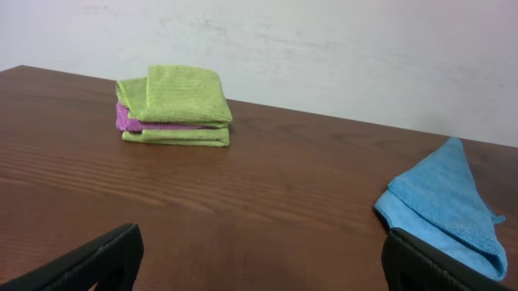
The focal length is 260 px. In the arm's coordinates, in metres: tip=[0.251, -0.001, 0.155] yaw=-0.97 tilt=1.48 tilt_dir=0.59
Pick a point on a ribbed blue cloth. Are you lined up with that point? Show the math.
Ribbed blue cloth: pixel (430, 204)
Going straight down, the gripper lands: below the picture
Gap right in the picture ≈ 0.274 m
Gap up in the picture ≈ 0.216 m
Picture right, in the arm's axes = (cos(yaw), sin(yaw)) = (cos(-0.97), sin(-0.97)) = (0.565, -0.825)
Picture up, in the arm's axes = (-sin(yaw), cos(yaw)) = (0.825, 0.565)
Move = gap right × picture right + gap up × picture up = 0.274 × (0.565, -0.825) + 0.216 × (0.825, 0.565) = (0.333, -0.104) m
Goal = tip + move = (0.251, -0.001) + (0.333, -0.104) = (0.584, -0.105) m
Distance to move = √(0.333² + (-0.104)²) = 0.349 m
Lined up (within 0.02 m)? 0.349 ≥ 0.02, so no
